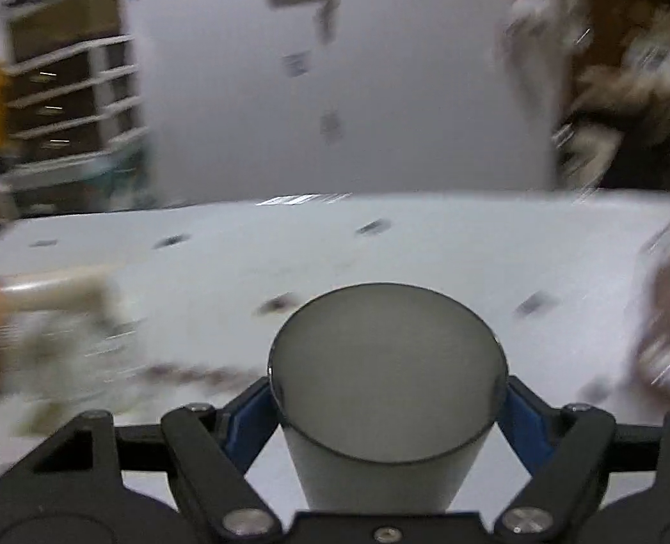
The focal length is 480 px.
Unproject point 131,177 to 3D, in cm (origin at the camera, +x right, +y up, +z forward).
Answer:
(-56.9, 25.7, 121.8)

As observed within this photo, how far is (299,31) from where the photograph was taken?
3.557 ft

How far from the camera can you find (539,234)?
0.50 m

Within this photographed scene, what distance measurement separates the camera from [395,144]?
1.20 metres

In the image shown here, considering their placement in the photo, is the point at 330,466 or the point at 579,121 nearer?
the point at 330,466

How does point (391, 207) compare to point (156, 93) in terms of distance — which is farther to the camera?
point (156, 93)

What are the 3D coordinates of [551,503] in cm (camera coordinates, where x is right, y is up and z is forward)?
(3.0, -3.4, 5.8)

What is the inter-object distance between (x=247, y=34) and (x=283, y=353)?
1183 millimetres

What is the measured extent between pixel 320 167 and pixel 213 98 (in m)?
0.36

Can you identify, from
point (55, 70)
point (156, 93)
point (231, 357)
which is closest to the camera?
point (231, 357)

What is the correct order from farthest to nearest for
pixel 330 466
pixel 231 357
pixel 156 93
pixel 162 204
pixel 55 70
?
pixel 162 204
pixel 156 93
pixel 55 70
pixel 231 357
pixel 330 466

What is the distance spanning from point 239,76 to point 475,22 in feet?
2.03

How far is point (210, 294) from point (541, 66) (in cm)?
98.5

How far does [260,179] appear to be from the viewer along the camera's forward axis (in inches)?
51.57

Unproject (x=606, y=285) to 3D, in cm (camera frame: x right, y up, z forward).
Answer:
(25.9, -1.4, 40.3)

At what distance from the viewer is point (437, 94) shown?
110.9 cm

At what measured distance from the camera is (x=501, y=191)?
47.73 inches

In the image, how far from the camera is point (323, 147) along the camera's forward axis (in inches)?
48.50

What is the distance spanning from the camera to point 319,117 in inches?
47.01

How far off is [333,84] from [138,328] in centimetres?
90.3

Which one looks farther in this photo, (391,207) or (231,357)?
(391,207)

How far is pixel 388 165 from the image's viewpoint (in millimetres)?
1225

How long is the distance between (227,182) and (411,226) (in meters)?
0.90
